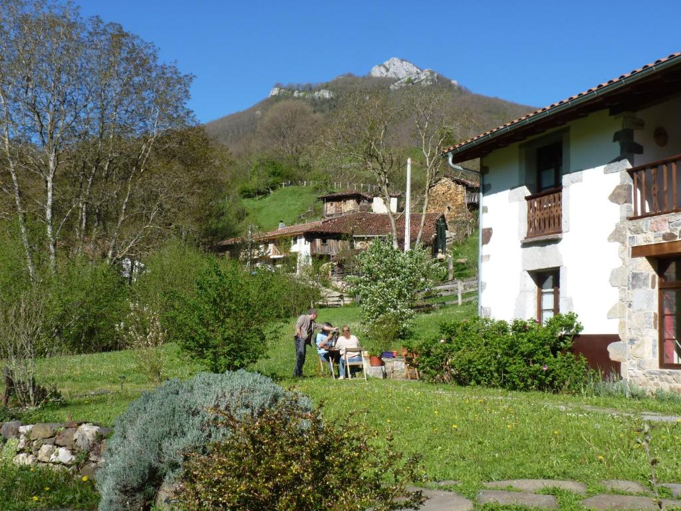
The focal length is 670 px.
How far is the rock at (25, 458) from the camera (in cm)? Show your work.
Opposite edges: (13, 459), (34, 459)
Real size ~ 27.6 cm
Apparent size = 34 - 13 = 21 px
Depth = focal length * real size / apparent size = 670 * 27.6 / 21 = 880.6 cm
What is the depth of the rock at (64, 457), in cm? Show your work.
Opposite edges: (50, 457), (74, 457)
Real size ~ 29.9 cm
Apparent size = 74 - 50 = 24 px
Depth = focal length * real size / apparent size = 670 * 29.9 / 24 = 834.7 cm
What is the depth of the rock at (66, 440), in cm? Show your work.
Opposite edges: (70, 427), (70, 449)
Real size ~ 27.1 cm
Apparent size = 449 - 427 = 22 px
Depth = focal length * real size / apparent size = 670 * 27.1 / 22 = 825.3 cm
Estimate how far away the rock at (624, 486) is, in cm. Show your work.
Opposite edges: (600, 482), (649, 490)
Real size ~ 38.6 cm
Apparent size = sqrt((649 - 600)**2 + (490 - 482)**2) = 50 px
Depth = focal length * real size / apparent size = 670 * 38.6 / 50 = 517.2 cm
